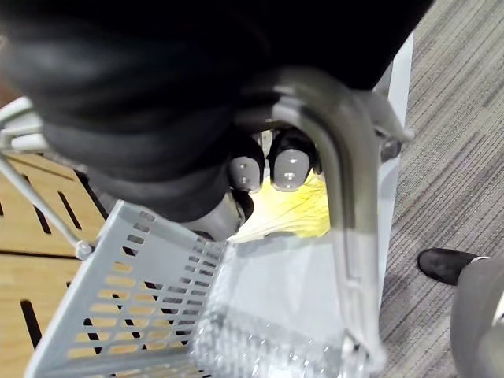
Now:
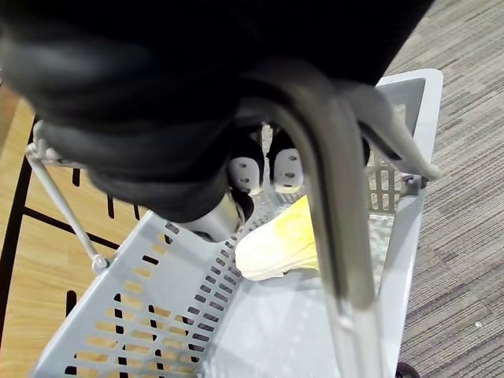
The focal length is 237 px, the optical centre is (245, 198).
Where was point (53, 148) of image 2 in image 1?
on the gripper
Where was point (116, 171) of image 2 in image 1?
on the gripper
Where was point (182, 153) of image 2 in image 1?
on the gripper
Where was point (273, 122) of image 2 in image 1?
on the gripper
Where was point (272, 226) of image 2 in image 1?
hidden
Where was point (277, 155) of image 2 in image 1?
on the gripper
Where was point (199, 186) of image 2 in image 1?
on the gripper
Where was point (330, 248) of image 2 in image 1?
on the gripper
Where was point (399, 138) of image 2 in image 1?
on the gripper
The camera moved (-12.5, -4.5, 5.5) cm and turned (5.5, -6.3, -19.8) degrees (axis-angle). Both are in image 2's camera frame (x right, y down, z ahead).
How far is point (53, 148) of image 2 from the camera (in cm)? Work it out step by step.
Match in image 1: it moves with the camera, so can't triangulate
Depth by eye ~ 6.0 cm
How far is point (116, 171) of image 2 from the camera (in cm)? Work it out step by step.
Match in image 1: it moves with the camera, so can't triangulate
Depth by eye ~ 6.2 cm
